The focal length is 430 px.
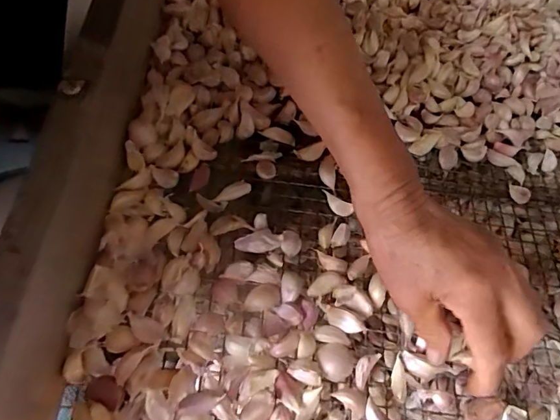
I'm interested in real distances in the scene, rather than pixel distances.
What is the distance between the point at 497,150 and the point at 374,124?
0.646 feet

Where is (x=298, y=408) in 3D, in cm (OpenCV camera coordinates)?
(1.4, 13.3, 29.1)

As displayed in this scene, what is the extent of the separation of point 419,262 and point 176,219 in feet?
0.666

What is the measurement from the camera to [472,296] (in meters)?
0.229

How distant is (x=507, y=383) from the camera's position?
12.91 inches

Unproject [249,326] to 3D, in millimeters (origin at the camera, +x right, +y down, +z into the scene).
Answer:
(-21, 85, 320)

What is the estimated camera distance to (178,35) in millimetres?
447

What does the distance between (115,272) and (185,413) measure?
0.367 feet

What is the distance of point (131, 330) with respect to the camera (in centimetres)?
32.1

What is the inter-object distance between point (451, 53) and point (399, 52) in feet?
0.198

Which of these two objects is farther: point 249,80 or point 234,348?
point 249,80

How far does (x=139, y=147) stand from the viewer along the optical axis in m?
0.380

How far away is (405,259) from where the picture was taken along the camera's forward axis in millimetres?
253

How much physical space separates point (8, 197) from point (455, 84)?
56.2 centimetres

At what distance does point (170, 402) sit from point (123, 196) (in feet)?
0.534

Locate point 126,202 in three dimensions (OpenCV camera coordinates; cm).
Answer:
(-12.1, -0.6, 36.3)

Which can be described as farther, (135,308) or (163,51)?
(163,51)

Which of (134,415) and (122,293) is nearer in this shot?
(134,415)

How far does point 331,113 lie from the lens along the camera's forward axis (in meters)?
0.268

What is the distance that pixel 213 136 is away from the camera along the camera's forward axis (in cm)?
39.5

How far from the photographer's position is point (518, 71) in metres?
0.437

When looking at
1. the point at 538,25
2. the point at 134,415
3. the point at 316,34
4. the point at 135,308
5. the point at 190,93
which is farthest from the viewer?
the point at 538,25

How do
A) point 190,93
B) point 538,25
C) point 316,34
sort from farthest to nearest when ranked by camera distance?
point 538,25
point 190,93
point 316,34
